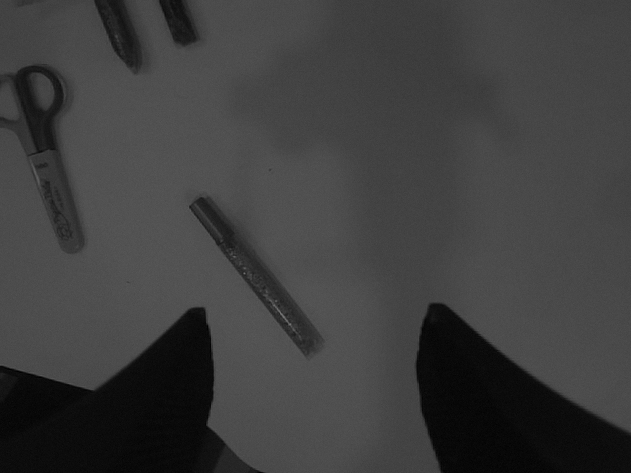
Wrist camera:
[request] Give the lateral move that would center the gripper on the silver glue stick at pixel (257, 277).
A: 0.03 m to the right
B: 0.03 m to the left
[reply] B
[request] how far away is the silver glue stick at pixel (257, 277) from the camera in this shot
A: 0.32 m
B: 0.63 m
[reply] A
